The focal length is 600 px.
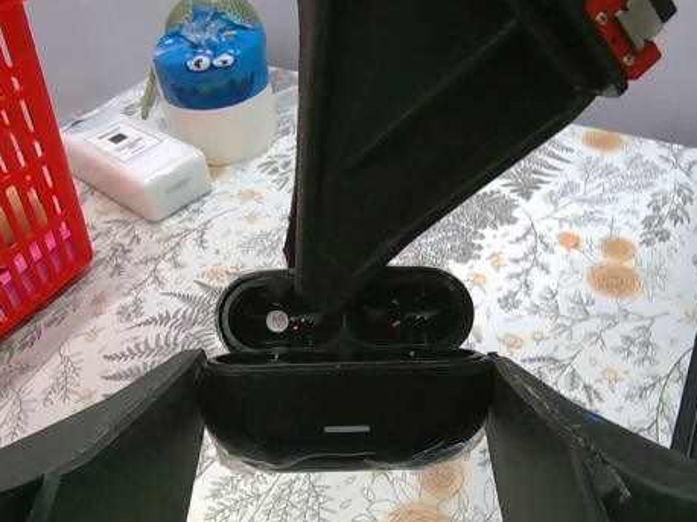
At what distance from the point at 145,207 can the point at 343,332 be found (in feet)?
1.46

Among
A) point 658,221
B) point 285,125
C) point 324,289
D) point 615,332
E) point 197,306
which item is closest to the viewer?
point 324,289

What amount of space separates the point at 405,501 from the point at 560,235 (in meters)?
0.28

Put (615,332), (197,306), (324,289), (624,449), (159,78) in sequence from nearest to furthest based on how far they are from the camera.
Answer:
1. (624,449)
2. (324,289)
3. (615,332)
4. (197,306)
5. (159,78)

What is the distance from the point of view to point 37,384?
42.3 cm

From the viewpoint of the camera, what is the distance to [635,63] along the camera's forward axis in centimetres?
12.1

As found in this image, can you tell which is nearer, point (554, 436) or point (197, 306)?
point (554, 436)

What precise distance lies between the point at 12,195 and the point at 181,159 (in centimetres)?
16.9

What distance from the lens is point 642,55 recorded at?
4.74 inches

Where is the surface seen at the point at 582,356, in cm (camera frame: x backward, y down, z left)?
(-40.8, 6.7, -16.2)

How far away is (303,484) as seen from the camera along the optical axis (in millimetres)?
350

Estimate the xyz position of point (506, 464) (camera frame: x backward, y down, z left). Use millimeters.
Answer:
(-126, 44, -34)

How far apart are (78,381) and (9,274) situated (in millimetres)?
97

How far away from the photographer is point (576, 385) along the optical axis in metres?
0.39

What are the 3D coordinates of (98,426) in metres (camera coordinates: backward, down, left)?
(-0.094, 0.027, 0.040)

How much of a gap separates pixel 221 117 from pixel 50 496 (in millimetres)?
563

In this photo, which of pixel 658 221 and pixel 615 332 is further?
pixel 658 221

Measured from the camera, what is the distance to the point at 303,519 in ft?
1.09

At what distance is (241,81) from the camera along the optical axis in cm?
59.1

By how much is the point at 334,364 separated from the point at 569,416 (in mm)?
53

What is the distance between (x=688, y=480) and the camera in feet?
0.23

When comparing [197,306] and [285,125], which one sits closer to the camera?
[197,306]

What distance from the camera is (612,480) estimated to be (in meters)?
0.07
